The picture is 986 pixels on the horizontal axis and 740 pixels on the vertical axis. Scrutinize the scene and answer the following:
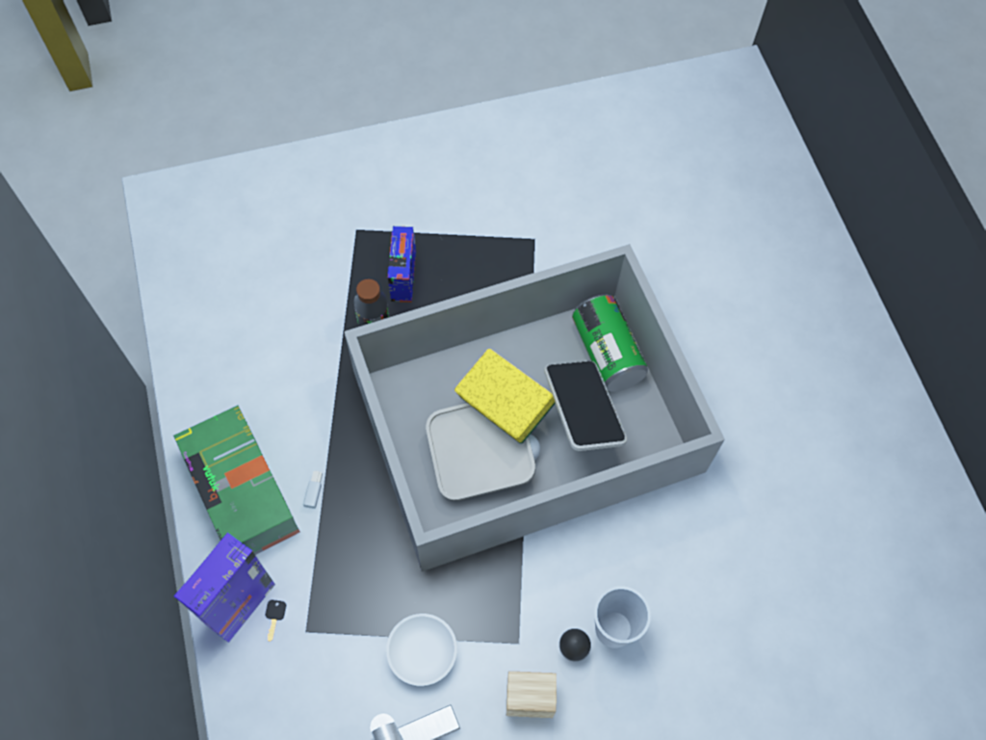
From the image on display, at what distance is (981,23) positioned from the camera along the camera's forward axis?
2.69 metres

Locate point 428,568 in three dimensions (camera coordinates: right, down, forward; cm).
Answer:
(-8.2, 25.2, 135.1)

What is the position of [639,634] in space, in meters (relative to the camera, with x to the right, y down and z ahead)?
(0.172, 0.310, 1.242)

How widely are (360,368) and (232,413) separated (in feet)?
0.60

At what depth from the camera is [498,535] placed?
4.362 feet

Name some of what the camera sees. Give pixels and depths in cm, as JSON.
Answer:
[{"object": "tray", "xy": [475, 454], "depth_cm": 138.6}, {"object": "block", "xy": [531, 694], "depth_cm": 123.7}]

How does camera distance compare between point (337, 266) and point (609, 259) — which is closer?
point (609, 259)

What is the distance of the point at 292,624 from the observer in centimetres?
132.5

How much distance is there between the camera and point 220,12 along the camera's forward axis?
266.6 centimetres

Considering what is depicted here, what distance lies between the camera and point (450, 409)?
139.6cm

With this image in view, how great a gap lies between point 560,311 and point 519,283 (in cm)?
13.0

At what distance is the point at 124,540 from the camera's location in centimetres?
174.1

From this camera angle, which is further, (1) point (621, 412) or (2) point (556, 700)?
(1) point (621, 412)

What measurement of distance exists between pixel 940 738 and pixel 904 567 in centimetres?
21.0

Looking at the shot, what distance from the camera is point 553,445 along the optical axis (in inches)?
56.20

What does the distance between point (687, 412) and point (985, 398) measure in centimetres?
37.3

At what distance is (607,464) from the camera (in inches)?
55.78

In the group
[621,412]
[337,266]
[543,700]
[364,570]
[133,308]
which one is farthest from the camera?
[133,308]
